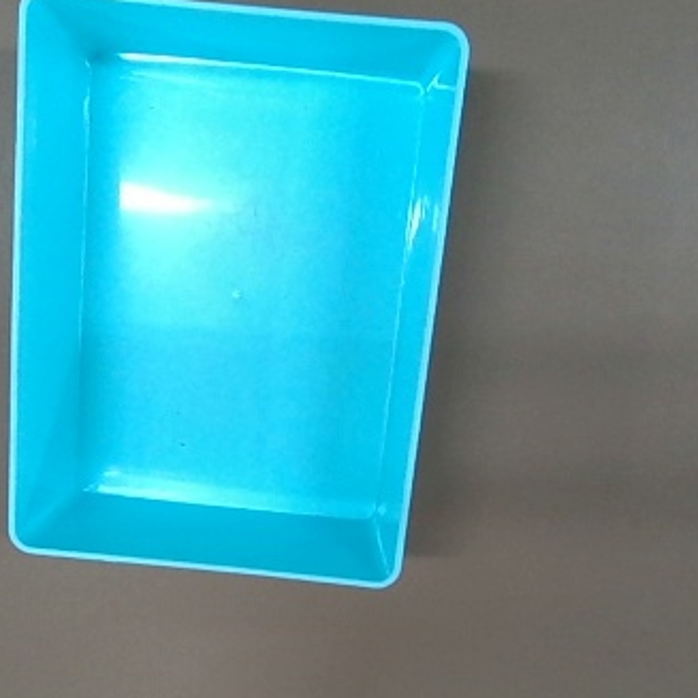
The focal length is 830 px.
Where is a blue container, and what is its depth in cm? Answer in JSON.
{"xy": [227, 541], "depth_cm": 54.8}
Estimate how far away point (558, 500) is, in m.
0.599
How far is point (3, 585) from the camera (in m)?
0.620
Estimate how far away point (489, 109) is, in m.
0.539
